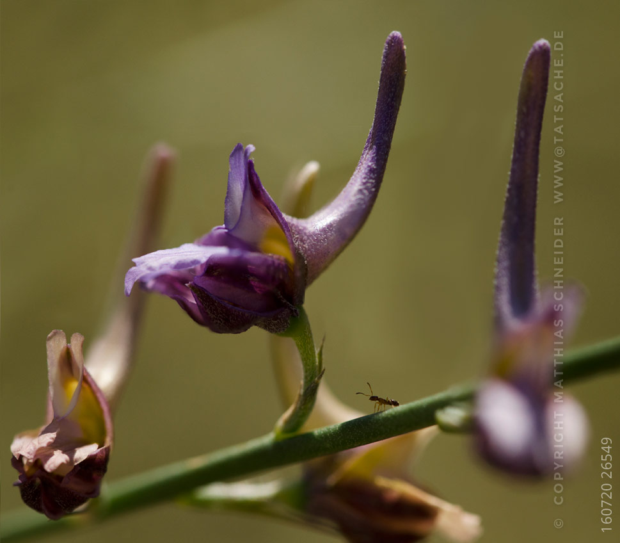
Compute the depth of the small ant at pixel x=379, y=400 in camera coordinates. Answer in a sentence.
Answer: The small ant at pixel x=379, y=400 appears at a camera distance of 7.3 cm.
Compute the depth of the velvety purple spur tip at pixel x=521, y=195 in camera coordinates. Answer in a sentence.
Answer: The velvety purple spur tip at pixel x=521, y=195 appears at a camera distance of 6.1 cm.
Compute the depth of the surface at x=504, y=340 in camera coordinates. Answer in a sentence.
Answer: The surface at x=504, y=340 appears at a camera distance of 5.5 cm.
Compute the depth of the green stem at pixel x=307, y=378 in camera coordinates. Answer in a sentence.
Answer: The green stem at pixel x=307, y=378 appears at a camera distance of 6.5 cm.
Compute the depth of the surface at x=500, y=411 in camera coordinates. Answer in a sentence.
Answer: The surface at x=500, y=411 appears at a camera distance of 5.1 cm.
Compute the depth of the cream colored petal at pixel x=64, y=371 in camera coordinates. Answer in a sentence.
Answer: The cream colored petal at pixel x=64, y=371 appears at a camera distance of 6.7 cm.
